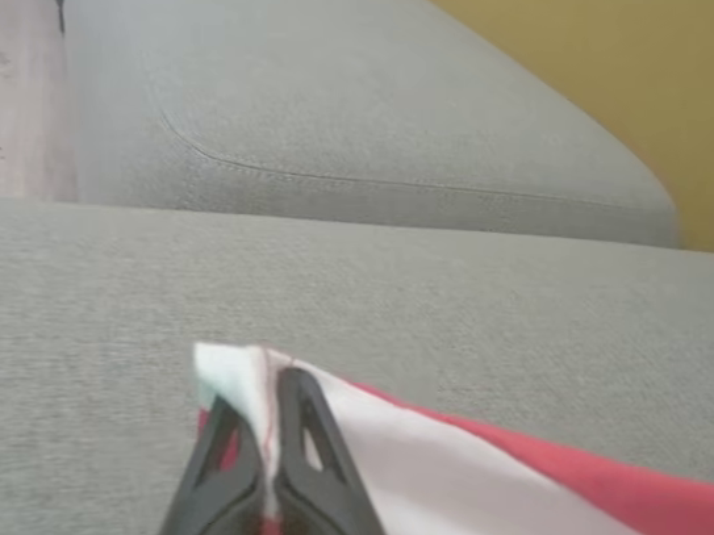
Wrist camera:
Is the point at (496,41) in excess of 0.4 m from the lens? Yep
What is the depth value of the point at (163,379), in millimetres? 204 mm
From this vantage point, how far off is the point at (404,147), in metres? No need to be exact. 0.55 m
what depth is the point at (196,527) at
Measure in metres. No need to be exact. 0.07 m
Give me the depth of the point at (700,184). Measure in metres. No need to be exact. 0.75 m
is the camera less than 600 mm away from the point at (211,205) Yep
